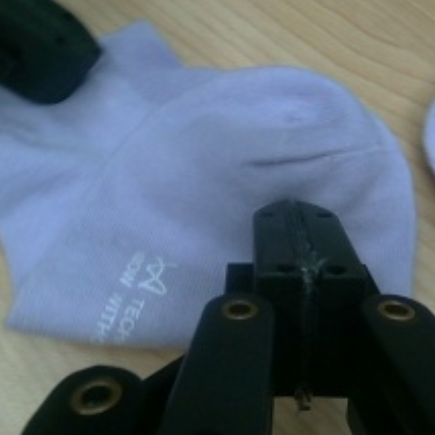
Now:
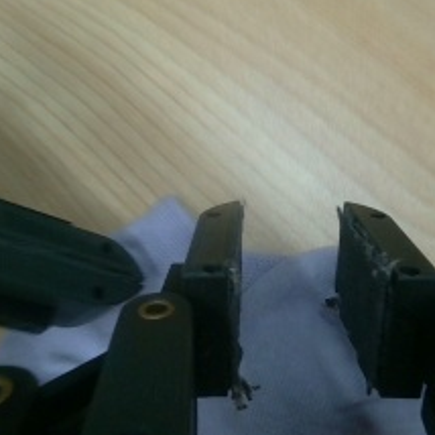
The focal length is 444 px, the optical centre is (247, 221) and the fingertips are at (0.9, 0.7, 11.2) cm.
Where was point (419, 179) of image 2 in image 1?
[355, 37]
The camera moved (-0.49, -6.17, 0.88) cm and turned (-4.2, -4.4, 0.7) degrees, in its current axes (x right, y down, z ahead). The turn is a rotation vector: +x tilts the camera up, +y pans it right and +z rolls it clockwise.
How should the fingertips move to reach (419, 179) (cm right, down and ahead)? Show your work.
Same point in image 1: (355, 37)
Lens distortion: small
Without the rotation = (355, 37) rotated by (4.2, 4.4, -0.7) degrees = (394, -9)
Disparity in y = -9 - 179 = -188 px
Pixels from centre = -9 - 221 = -230 px
Depth = (focal length * move down - pixels from centre * move ahead) / disparity = (444 * (-6.17) - (-230) * 0.88) / (-188) = (-2739.48 - (-202.4)) / (-188) = -2537.08 / (-188) = 13.5 cm
Right of the camera = (x - centre x) * depth / focal length = (419 - 247) * 13.5 / 444 = 5.2 cm
Down from the camera = (y - centre y) * depth / focal length = (179 - 221) * 13.5 / 444 = -1.3 cm
Offset = (right, down, depth) - fingertips = (5.2, -1.3, 13.5) - (0.9, 0.7, 11.2) = (4.3, -2.0, 2.3) cm
Between the fingers? no
